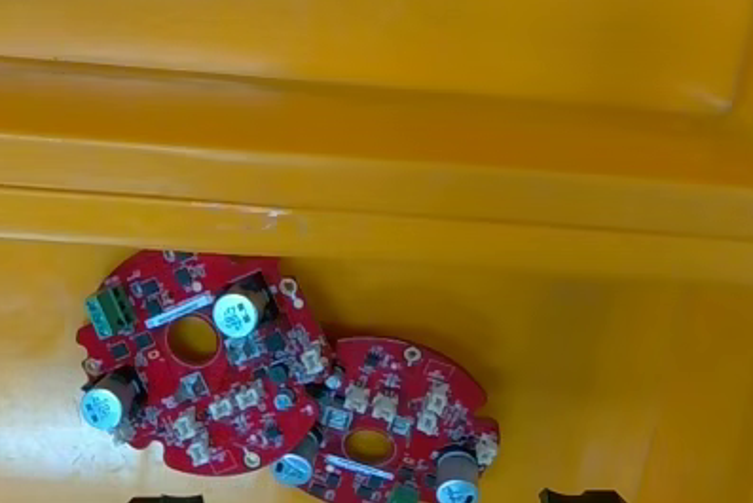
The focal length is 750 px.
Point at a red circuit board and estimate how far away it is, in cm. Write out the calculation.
Location: (257, 401)
Edge pixels: (86, 357), (327, 372)
Span in pixels = √((327 − 86)² + (372 − 357)²) = 241 px
Physical span ≈ 9.1 cm
Distance from the camera = focal length × physical span / span in pixels = 750 × 9.1 / 241 = 28.3 cm
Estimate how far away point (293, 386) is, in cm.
26.5
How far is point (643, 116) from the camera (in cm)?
25.6
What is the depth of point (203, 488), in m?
0.305
